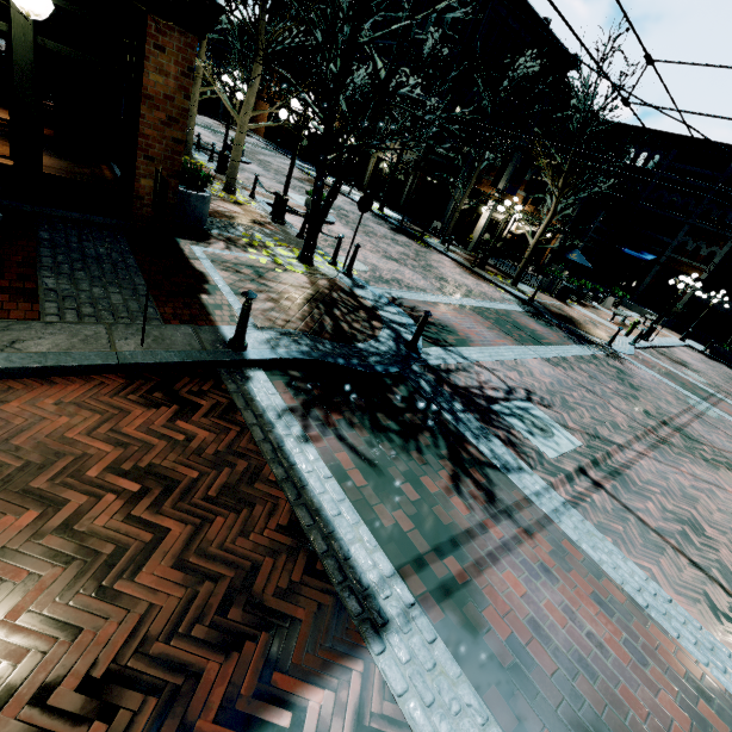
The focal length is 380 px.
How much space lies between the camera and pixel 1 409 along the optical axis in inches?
135

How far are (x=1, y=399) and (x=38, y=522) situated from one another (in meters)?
1.46

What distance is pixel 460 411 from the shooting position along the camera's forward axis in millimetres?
6431

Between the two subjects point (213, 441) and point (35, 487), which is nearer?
point (35, 487)

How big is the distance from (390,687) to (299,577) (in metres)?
0.98

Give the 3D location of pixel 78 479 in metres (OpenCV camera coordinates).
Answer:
(-2.36, 0.93, 3.15)

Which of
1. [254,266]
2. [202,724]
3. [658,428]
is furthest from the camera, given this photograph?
[658,428]

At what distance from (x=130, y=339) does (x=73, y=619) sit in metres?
3.14

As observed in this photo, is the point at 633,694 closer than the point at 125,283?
Yes

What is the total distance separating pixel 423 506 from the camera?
4.30m

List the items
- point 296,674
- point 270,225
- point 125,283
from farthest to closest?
point 270,225 > point 125,283 > point 296,674

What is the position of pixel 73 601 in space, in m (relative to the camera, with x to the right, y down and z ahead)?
(-1.88, 1.51, 2.49)

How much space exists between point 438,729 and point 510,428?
467 centimetres

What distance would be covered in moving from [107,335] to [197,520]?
8.90 feet

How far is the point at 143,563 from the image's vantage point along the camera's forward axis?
2.82 m

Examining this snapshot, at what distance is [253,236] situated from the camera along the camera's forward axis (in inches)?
397

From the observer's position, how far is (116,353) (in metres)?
4.36

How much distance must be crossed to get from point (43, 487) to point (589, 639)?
16.2 feet

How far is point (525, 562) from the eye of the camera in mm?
4150

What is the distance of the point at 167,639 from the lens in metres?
2.50

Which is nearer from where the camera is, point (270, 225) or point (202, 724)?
point (202, 724)

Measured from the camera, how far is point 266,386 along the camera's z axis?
200 inches

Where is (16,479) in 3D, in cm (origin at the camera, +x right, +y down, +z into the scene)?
(-271, 88, 298)
